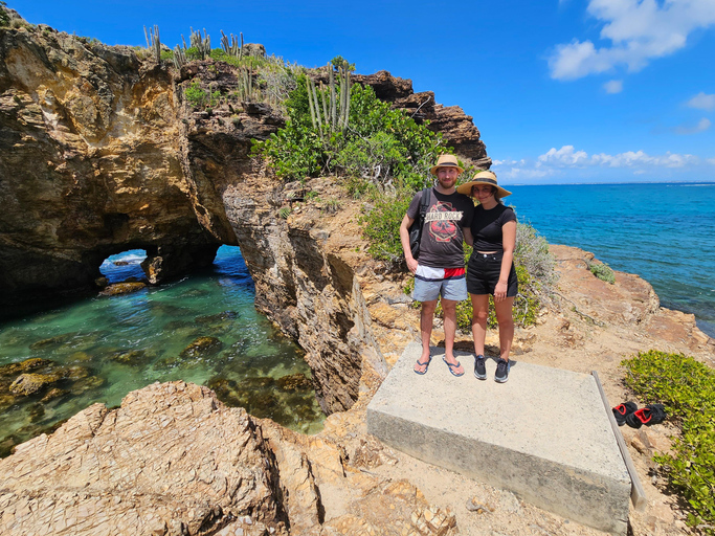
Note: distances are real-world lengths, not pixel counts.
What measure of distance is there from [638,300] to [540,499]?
892 centimetres

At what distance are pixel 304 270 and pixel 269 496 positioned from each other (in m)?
6.28

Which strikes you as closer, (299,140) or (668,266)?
(299,140)

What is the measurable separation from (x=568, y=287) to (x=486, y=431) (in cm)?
847

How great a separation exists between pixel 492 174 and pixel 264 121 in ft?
29.1

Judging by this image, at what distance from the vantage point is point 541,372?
3.60 metres

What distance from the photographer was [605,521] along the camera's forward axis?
2.43 m

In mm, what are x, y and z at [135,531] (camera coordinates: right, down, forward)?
(-1238, 1474, 1849)

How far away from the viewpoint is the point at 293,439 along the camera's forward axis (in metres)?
3.29

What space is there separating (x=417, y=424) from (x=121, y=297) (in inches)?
697

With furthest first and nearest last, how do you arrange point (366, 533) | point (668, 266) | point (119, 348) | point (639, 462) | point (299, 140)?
1. point (668, 266)
2. point (119, 348)
3. point (299, 140)
4. point (639, 462)
5. point (366, 533)

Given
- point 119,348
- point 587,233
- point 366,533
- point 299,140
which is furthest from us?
point 587,233

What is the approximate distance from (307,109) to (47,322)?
13.3 metres

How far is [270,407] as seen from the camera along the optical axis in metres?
7.67

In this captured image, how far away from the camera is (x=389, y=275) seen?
19.3ft

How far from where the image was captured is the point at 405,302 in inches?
214

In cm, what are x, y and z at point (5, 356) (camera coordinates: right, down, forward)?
(-1109, 279, 1059)

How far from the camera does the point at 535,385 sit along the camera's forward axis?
3.39 metres

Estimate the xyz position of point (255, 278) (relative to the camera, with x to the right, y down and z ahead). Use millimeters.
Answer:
(-3966, 425, 12826)

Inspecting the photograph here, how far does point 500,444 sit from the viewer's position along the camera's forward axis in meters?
2.66

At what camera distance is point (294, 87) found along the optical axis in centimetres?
1288

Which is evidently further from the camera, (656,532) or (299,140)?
(299,140)

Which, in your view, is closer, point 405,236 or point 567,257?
point 405,236
